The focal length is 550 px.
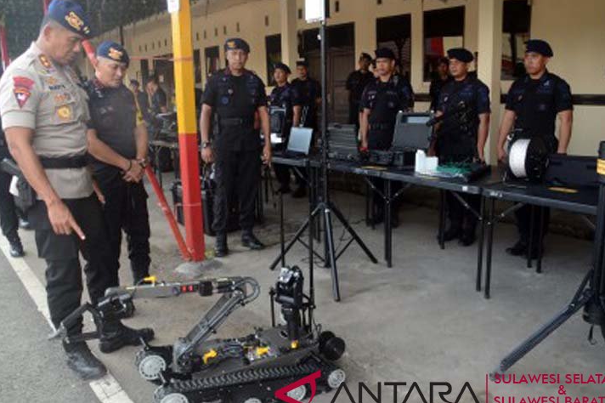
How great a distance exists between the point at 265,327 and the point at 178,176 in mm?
5311

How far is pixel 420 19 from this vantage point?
29.7 ft

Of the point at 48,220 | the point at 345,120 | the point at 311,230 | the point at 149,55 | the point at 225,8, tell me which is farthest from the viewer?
the point at 149,55

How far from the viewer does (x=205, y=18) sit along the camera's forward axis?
1577 cm

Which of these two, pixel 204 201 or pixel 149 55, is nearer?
pixel 204 201

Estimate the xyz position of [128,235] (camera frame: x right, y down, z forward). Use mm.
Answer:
(-1262, 244, 4001)

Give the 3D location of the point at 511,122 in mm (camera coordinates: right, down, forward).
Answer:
(1797, -681, 4703)

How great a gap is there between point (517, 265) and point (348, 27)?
7.45 meters

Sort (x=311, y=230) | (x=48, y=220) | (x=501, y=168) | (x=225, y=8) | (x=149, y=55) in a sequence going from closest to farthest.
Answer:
1. (x=48, y=220)
2. (x=311, y=230)
3. (x=501, y=168)
4. (x=225, y=8)
5. (x=149, y=55)

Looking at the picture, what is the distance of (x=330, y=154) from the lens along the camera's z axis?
5271 millimetres

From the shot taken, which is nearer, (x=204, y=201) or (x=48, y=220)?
(x=48, y=220)

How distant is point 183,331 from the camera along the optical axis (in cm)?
359

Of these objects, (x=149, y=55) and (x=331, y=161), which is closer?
(x=331, y=161)

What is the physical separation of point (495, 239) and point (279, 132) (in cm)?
272

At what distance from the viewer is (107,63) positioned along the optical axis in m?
3.61

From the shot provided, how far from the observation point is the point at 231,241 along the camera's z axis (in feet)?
18.4

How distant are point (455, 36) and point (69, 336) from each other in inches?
294

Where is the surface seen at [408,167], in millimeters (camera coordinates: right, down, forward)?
(872, -283, 4519)

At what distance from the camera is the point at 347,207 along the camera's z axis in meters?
7.07

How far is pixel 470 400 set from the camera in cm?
265

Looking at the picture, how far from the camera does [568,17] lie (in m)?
7.11

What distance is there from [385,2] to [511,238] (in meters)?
5.92

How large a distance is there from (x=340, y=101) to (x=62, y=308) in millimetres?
9273
